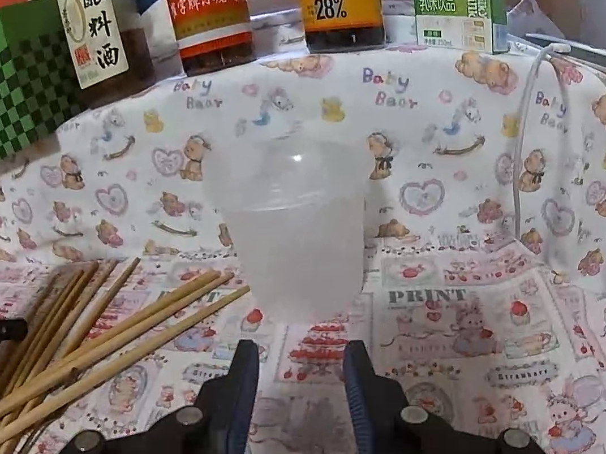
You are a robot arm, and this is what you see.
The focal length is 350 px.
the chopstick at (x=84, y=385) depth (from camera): 7 inches
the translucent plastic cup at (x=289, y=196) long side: 5 inches
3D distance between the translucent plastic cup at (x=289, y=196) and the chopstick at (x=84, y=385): 7 inches
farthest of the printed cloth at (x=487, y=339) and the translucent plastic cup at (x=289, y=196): the printed cloth
